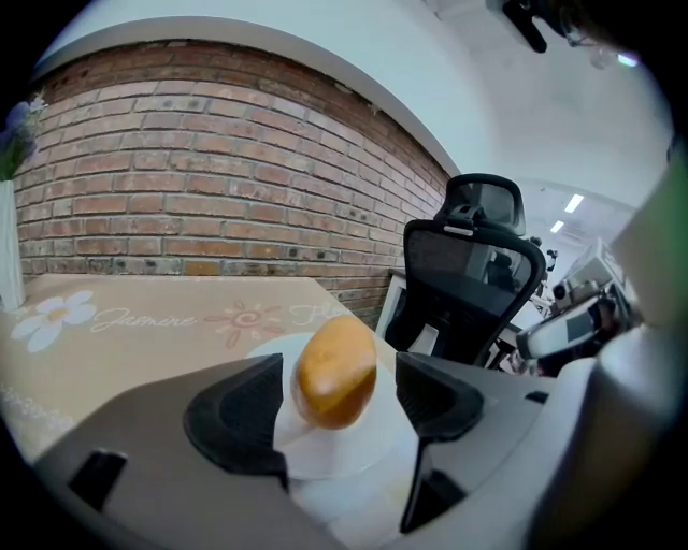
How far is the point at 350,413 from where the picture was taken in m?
0.081

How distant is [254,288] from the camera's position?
1.036 feet

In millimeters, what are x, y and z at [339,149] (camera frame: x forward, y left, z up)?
(522, 22, 470)

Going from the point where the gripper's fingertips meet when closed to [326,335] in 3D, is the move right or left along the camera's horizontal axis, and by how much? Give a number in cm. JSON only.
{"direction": "left", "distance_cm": 2.0}

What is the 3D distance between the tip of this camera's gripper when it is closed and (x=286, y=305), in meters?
0.207

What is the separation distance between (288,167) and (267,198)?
0.125 meters

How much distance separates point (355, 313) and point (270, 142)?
831 millimetres

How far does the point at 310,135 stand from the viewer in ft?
1.475

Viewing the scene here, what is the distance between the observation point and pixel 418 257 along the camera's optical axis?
63.8 cm

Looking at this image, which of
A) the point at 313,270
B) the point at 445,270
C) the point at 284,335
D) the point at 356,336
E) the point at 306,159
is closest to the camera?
the point at 356,336

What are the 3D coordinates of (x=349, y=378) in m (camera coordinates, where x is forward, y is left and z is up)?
(0.081, -0.003, -0.058)

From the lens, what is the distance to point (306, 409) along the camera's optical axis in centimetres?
7.9

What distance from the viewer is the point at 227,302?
242mm

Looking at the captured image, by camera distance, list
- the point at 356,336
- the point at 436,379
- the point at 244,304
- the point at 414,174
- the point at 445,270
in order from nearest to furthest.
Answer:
the point at 436,379 < the point at 356,336 < the point at 244,304 < the point at 445,270 < the point at 414,174

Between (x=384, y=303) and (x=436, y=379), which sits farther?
(x=384, y=303)

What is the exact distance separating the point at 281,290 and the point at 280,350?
0.182 m

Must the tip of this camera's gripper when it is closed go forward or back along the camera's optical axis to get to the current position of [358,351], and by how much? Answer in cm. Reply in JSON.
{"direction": "back", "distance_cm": 2.2}

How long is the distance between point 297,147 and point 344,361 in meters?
0.611

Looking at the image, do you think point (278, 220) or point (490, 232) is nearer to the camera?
point (490, 232)

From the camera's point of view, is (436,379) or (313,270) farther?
(313,270)

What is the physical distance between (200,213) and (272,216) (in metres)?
0.219

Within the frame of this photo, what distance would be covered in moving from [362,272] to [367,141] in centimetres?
59.6

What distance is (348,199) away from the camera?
0.618m

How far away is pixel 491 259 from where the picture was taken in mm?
383

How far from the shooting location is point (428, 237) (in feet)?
1.849

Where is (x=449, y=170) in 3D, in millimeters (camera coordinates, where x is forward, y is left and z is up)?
(840, -680, 680)

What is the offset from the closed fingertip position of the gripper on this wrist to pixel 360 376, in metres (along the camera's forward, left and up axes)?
(-0.027, -0.001, -0.005)
